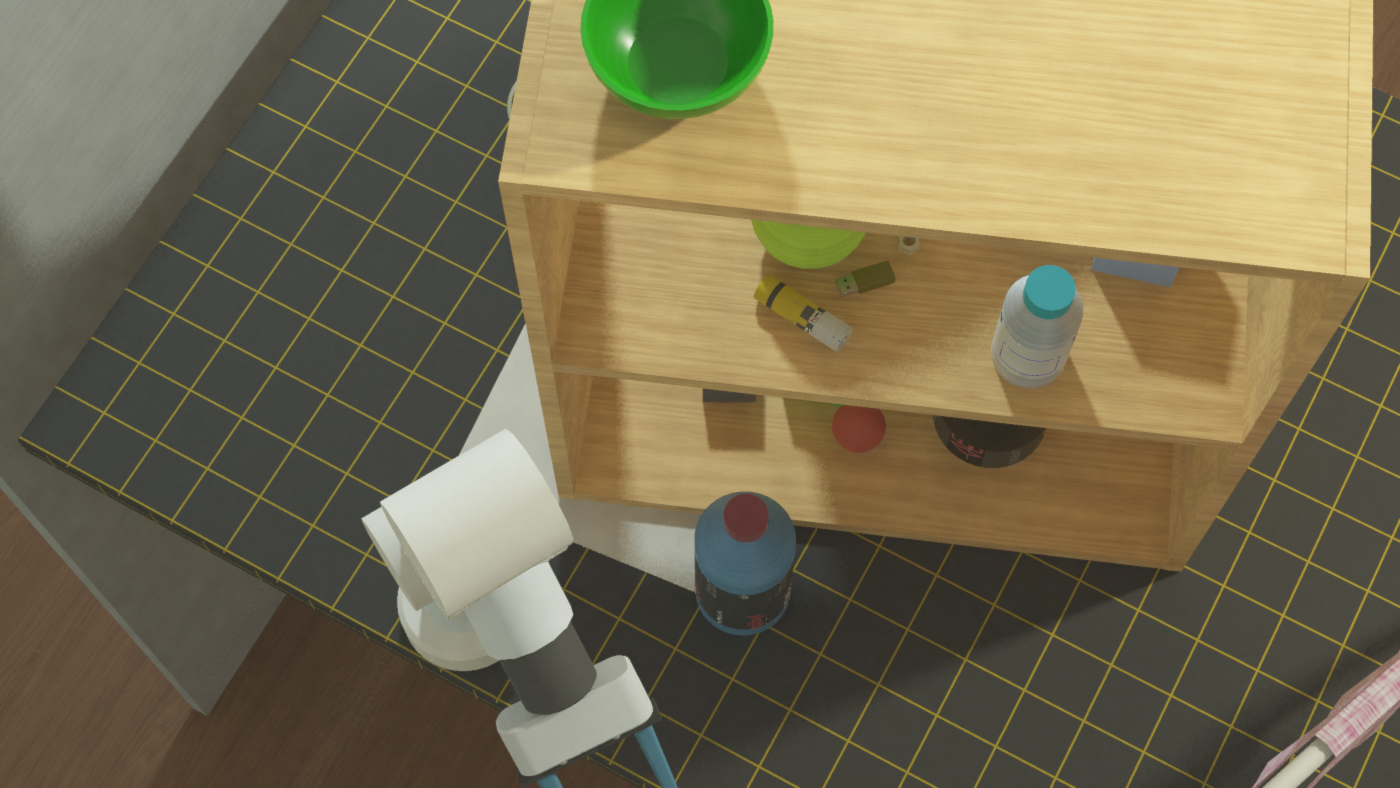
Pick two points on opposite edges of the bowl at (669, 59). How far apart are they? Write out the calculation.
Physical size ≈ 9.6 cm
Endpoints: (587, 59), (766, 59)
Size in the image = 766 - 587 = 179 px
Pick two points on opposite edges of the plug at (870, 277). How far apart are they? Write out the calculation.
Physical size ≈ 3.7 cm
Endpoints: (838, 288), (892, 271)
Size in the image = √((892 - 838)² + (288 - 271)²) = 57 px
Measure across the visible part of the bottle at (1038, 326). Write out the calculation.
Physical size ≈ 4.6 cm
Endpoints: (1001, 313), (1074, 339)
Size in the image = √((1074 - 1001)² + (339 - 313)²) = 77 px
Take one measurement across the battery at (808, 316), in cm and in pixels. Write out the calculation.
Physical size ≈ 6.7 cm
Endpoints: (759, 284), (846, 341)
Size in the image = √((846 - 759)² + (341 - 284)²) = 104 px
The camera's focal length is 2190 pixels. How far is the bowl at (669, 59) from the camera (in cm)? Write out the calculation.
Depth = focal length × physical size / size in the image = 2190 × 9.6 / 179 = 117.5 cm
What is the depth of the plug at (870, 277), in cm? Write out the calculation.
Depth = focal length × physical size / size in the image = 2190 × 3.7 / 57 = 142.2 cm
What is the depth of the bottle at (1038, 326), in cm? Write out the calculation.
Depth = focal length × physical size / size in the image = 2190 × 4.6 / 77 = 130.8 cm
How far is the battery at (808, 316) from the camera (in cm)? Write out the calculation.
Depth = focal length × physical size / size in the image = 2190 × 6.7 / 104 = 141.1 cm
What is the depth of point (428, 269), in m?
1.713
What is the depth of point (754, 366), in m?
1.399
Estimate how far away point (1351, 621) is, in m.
1.600
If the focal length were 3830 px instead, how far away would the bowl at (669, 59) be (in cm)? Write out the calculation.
Depth = focal length × physical size / size in the image = 3830 × 9.6 / 179 = 205.4 cm
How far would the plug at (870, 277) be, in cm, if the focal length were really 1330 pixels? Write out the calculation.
Depth = focal length × physical size / size in the image = 1330 × 3.7 / 57 = 86.3 cm
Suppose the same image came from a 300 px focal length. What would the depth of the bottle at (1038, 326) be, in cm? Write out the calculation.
Depth = focal length × physical size / size in the image = 300 × 4.6 / 77 = 17.9 cm
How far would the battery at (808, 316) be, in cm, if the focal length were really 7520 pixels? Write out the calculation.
Depth = focal length × physical size / size in the image = 7520 × 6.7 / 104 = 484.5 cm
